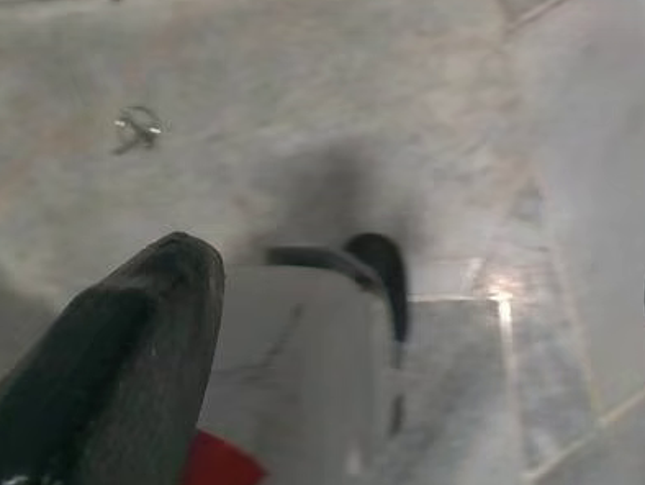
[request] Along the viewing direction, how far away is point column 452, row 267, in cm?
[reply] Roughly 62.5 cm from the viewpoint.
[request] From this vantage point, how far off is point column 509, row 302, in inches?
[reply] Around 24.3 in.
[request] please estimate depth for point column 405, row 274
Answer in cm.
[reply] It's 63.1 cm away.
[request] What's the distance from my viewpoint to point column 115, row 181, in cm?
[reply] It's about 67.6 cm away.
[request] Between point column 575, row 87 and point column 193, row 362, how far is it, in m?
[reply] About 0.598 m.
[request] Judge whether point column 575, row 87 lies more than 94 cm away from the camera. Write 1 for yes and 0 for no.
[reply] 0
